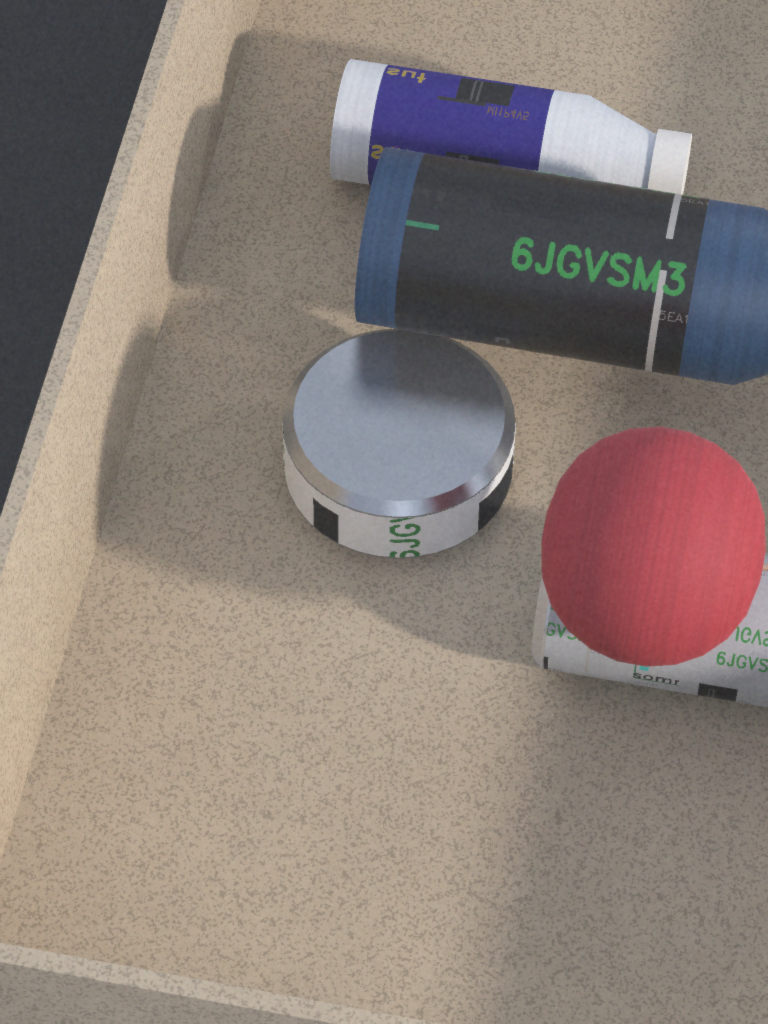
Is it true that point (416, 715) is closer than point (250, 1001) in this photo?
No

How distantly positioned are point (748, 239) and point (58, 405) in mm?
257

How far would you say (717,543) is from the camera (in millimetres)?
1045

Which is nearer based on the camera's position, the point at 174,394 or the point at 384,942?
the point at 384,942

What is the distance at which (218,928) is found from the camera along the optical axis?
43.31 inches

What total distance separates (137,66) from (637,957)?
0.45 metres

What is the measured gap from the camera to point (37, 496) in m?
1.07

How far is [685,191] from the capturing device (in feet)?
4.22

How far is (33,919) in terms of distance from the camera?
110.2cm

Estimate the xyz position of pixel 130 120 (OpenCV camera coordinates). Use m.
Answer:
(-0.090, -0.139, 1.151)

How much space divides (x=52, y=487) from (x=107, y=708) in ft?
0.31

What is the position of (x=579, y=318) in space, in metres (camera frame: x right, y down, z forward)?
(0.070, -0.069, 1.163)

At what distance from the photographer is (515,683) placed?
1156mm

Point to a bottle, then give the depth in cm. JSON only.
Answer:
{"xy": [495, 128], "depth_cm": 124.5}

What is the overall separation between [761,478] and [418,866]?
0.21 meters

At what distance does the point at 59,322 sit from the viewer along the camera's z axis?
4.104 feet

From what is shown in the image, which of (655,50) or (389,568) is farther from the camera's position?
(655,50)

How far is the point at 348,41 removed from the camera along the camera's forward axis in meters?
1.33
